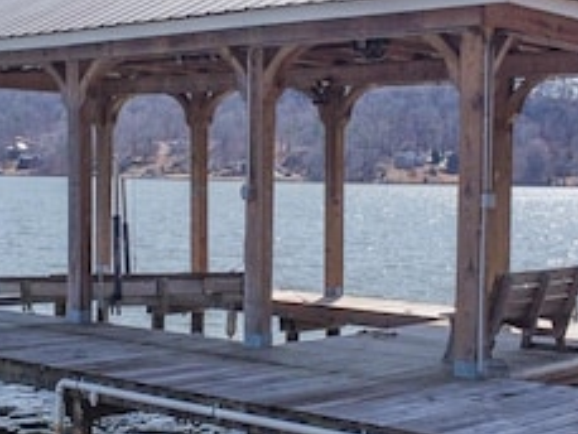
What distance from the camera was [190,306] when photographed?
16.8 metres

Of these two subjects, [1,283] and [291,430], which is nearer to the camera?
[291,430]

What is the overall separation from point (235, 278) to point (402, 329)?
12.4 ft

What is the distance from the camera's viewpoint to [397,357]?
11.9 m

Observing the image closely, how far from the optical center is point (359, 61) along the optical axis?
16077 mm

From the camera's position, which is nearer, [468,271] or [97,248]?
[468,271]

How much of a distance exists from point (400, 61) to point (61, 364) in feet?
21.1

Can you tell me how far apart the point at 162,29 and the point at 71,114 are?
192 cm

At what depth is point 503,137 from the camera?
15.1m

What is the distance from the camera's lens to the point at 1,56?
14292 millimetres

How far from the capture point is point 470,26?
10.4 m

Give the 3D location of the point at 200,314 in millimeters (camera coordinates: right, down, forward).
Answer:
(-1326, 1452, 18872)

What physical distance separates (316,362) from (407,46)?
4756 millimetres

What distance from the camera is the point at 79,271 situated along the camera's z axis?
14.1m

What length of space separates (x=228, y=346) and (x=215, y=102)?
20.0 ft

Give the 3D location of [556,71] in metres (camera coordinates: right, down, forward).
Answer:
(3.05, -1.66, 14.69)

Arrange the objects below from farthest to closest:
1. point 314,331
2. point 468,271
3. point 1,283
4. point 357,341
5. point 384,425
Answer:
point 314,331 → point 1,283 → point 357,341 → point 468,271 → point 384,425

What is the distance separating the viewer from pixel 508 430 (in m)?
8.75

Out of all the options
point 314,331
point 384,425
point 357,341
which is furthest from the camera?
point 314,331

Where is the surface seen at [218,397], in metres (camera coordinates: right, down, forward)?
(-0.55, 1.40, 9.84)

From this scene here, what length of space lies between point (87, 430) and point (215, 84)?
562cm

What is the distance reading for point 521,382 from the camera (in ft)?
34.9

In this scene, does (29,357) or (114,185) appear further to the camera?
(114,185)
